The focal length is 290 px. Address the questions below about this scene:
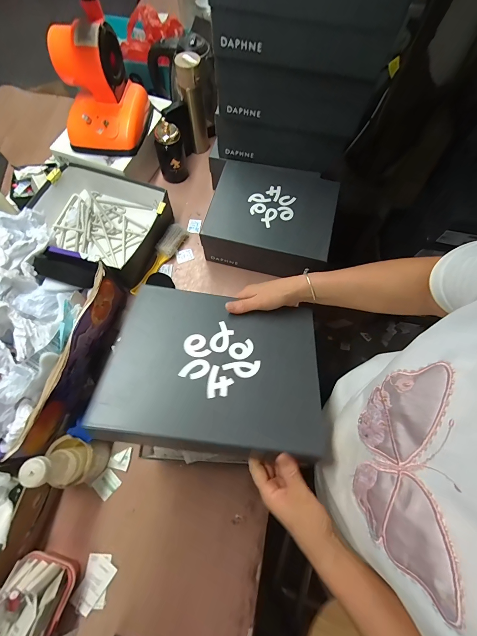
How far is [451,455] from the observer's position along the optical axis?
0.224 metres

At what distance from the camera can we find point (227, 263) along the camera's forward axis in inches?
29.53

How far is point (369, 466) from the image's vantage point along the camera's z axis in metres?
0.304

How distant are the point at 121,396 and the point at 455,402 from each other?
13.86 inches

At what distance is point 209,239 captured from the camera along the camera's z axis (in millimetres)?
667

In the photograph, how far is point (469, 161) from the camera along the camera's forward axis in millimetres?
904

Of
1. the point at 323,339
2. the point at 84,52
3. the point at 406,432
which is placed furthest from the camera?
the point at 323,339

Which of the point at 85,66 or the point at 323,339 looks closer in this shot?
the point at 85,66

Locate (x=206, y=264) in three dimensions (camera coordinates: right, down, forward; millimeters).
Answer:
(-84, -142, 761)

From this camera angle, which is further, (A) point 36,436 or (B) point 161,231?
(B) point 161,231

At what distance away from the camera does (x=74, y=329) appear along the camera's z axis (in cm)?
55.7

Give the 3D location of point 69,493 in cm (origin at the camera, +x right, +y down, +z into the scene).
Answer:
(-33.2, 34.4, 56.2)

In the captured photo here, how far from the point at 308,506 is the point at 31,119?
135.2cm

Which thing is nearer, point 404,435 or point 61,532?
point 404,435

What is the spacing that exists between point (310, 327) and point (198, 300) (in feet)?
0.626

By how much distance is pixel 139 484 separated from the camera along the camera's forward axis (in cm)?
58.4

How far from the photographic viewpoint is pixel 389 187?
41.81 inches

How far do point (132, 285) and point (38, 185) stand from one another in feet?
1.152

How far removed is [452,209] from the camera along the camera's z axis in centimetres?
106.9

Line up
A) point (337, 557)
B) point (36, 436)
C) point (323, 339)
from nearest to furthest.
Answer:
1. point (337, 557)
2. point (36, 436)
3. point (323, 339)

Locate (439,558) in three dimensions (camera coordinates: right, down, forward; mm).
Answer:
(147, 175, 209)

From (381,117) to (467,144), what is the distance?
0.286 metres

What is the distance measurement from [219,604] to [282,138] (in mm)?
942
